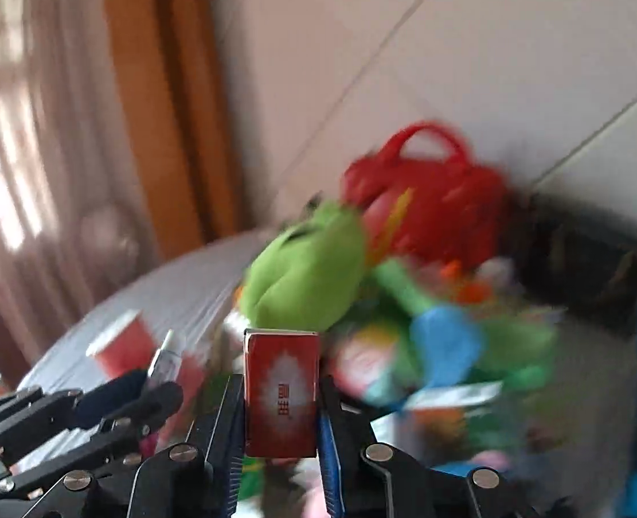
[INFO] lens-to-spot at <31, 308> distance: 146 centimeters
[INFO] the spot at <101, 417> vs the spot at <352, 62> closest: the spot at <101, 417>
[INFO] shallower of the spot at <124, 303> and the spot at <358, 275>: the spot at <358, 275>
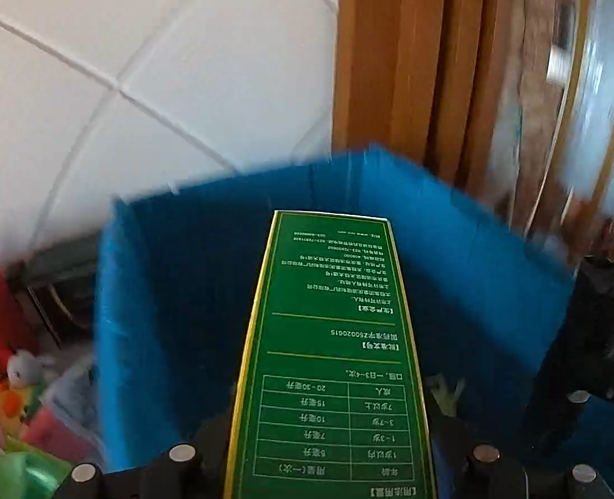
[INFO] lens-to-spot at <186, 156> distance: 65 centimeters
[INFO] the spot at <394, 131> vs the spot at <545, 195> closest: the spot at <394, 131>
[INFO] shallower of the spot at <139, 392> and the spot at <613, 290>: the spot at <613, 290>
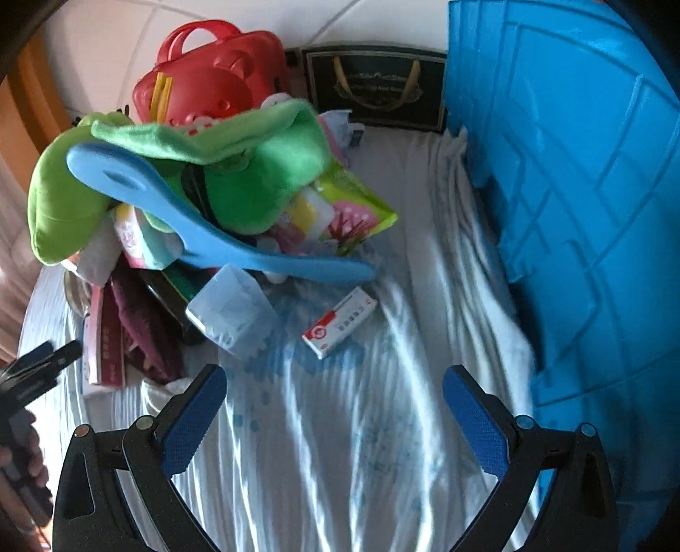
[INFO] lens-to-spot at <361, 384> distance: 21 centimeters
[INFO] the spot at <177, 387> vs the spot at <415, 469> closest: the spot at <415, 469>
[INFO] shallower of the spot at <336, 274> and the spot at <428, 237>: the spot at <336, 274>
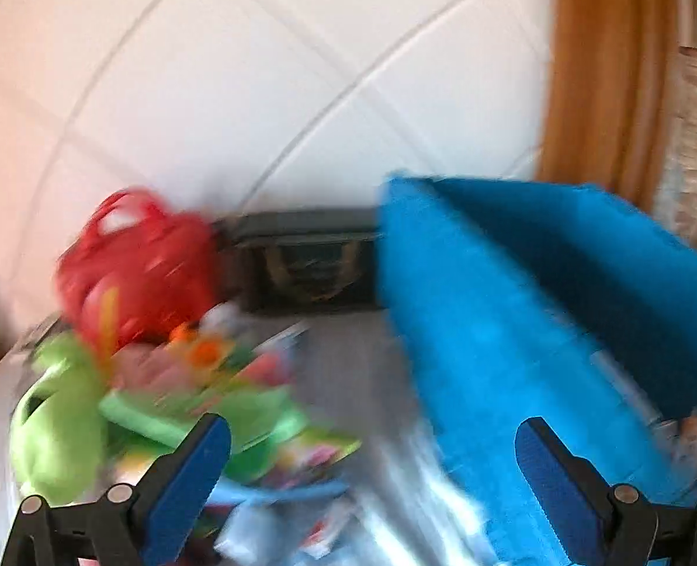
[INFO] lens-to-spot at <574, 65> distance: 56 centimeters
[INFO] the spot at <90, 430> vs the spot at <668, 237> closest: the spot at <90, 430>
[INFO] shallower of the spot at <208, 348> and the spot at <348, 494>: the spot at <348, 494>
